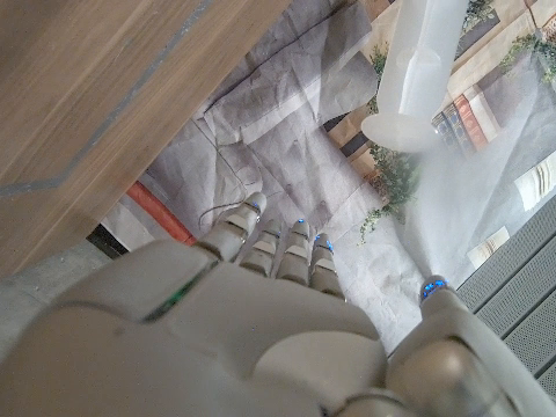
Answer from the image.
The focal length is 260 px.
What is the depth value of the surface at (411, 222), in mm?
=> Approximately 657 mm
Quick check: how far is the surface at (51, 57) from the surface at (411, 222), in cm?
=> Approximately 70.1 cm
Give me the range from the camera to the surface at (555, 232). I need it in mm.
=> Approximately 1212 mm
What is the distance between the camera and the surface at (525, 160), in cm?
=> Approximately 61.4 cm
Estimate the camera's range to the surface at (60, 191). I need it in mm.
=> Approximately 439 mm
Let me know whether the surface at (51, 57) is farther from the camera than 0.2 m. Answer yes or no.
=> Yes
